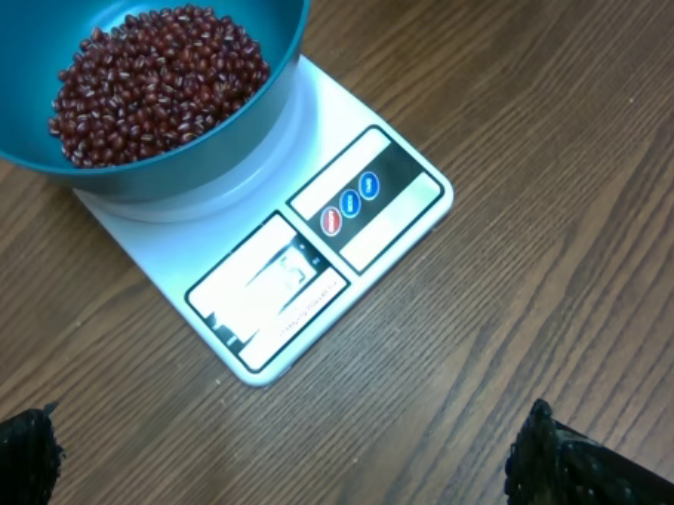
Question: Could you work out how far sideways the hand has to go to line up with the bowl at (3,43)? Round it. Tell me briefly.
Answer: Looks like 14 centimetres left.

Question: How far ahead, along the approach direction, is the bowl at (3,43) from the gripper fingers? Round it. Tell me briefly.
Answer: Roughly 19 centimetres ahead of the tips.

Question: Give the straight-line distance between the white scale at (264,251) and the tool tip. Round it. Tell me briefly.
Answer: It measures 16 centimetres.

